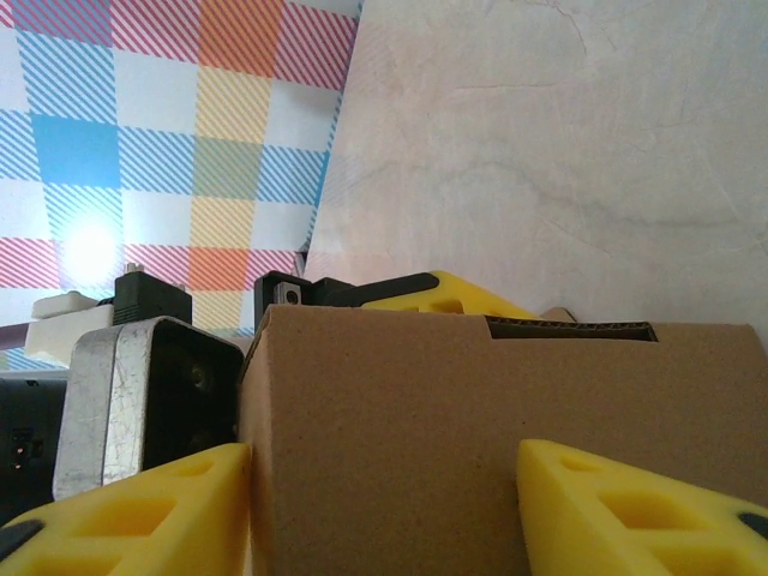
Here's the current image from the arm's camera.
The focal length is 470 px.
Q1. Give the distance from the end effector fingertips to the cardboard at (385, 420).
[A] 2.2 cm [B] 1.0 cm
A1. [B]

